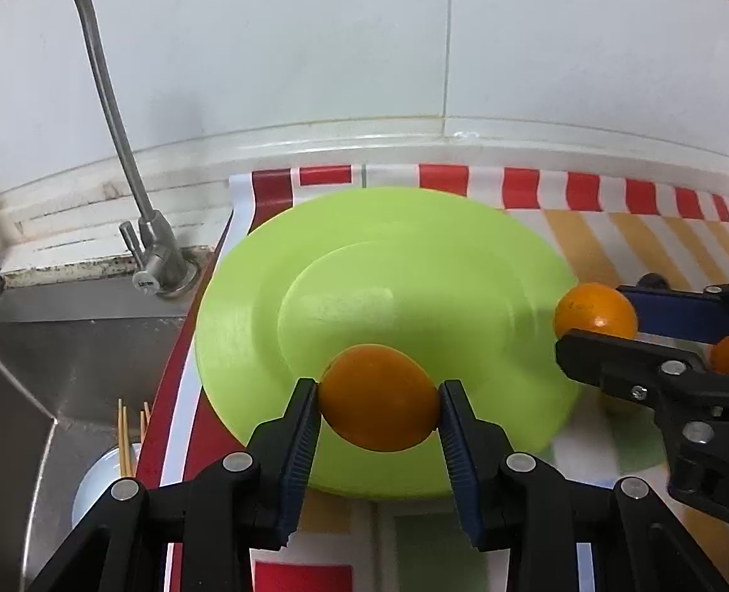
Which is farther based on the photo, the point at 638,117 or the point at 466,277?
the point at 638,117

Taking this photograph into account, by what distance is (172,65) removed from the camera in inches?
9.50

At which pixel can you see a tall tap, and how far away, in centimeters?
(92, 52), 14.6 centimeters

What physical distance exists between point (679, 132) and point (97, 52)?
0.501 meters

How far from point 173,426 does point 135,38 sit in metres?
0.285

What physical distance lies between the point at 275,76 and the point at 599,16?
0.271 metres

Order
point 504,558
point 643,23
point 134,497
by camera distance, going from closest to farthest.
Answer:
1. point 134,497
2. point 504,558
3. point 643,23

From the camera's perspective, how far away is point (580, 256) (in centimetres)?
25.8

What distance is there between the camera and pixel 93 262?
0.953 ft

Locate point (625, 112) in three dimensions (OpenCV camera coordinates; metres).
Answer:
(0.244, -0.172, 0.275)

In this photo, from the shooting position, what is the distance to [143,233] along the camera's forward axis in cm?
24.0

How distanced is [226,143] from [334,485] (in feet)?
0.904

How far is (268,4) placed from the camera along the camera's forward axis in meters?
0.217

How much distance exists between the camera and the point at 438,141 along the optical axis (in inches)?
11.66

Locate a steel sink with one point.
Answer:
[4,381]

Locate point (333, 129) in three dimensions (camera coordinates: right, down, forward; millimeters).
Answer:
(-26, -134, 295)

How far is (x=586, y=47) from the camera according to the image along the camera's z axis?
0.772ft

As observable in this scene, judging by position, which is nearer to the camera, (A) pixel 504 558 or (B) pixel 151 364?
(A) pixel 504 558

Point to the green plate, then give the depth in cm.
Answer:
(383,292), 23.3 cm

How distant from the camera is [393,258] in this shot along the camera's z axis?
251mm
